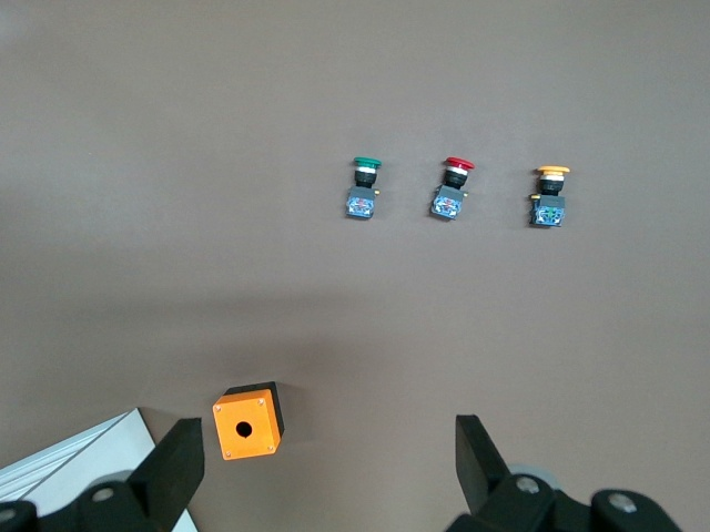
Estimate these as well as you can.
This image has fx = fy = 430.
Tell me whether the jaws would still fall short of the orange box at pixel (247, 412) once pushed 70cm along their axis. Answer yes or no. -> No
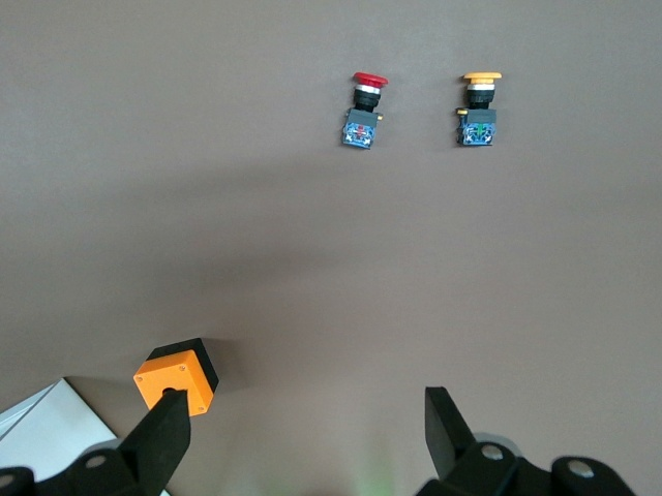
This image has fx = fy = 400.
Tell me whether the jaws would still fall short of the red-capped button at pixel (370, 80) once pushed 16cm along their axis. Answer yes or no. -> Yes
